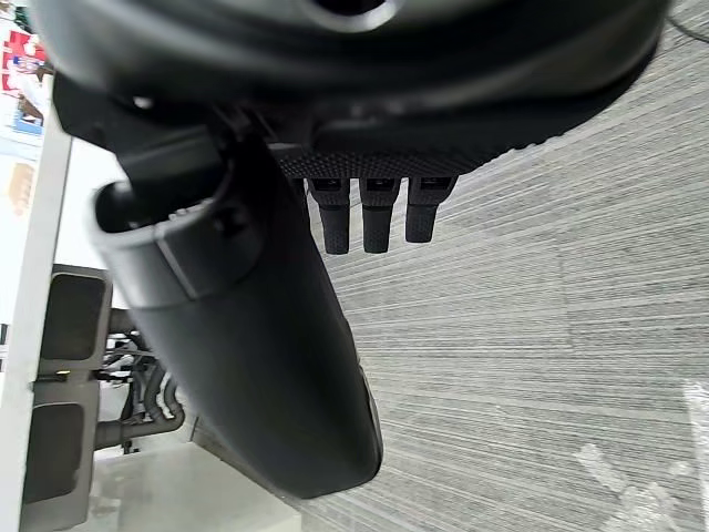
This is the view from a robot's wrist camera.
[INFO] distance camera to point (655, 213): 0.55 metres.
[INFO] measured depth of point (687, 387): 0.49 metres.
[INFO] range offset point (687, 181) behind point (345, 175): 0.44 metres.
